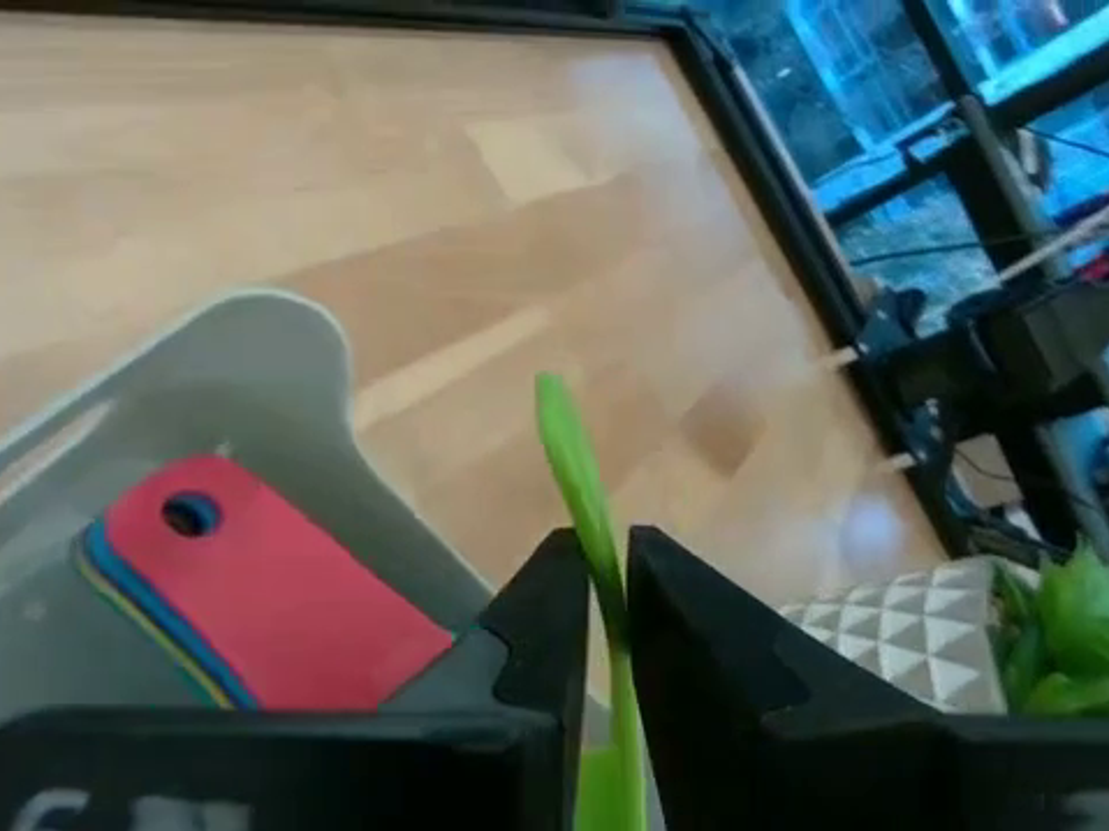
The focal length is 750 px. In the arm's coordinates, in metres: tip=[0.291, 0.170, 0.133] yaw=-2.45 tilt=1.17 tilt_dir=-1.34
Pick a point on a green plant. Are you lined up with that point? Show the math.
Green plant: at (1089, 663)
Going straight down, the gripper lands at: (338, 660)
Error right in the picture: about 0.245 m
Error up in the picture: about 0.034 m
Picture right, in the arm's axes = (cos(yaw), sin(yaw)) = (cos(-2.45), sin(-2.45)) = (-0.770, -0.638)
Picture up, in the arm's axes = (-sin(yaw), cos(yaw)) = (0.638, -0.770)
Move = error right * picture right + error up * picture up = 0.245 * (-0.770, -0.638) + 0.034 * (0.638, -0.770) = (-0.167, -0.182) m
New position = tip + move = (0.291, 0.170) + (-0.167, -0.182) = (0.124, -0.012) m
Length of the move = sqrt((-0.167)^2 + (-0.182)^2) = 0.247 m
Lined up (within 0.02 m)? 0.247 >= 0.02, so no
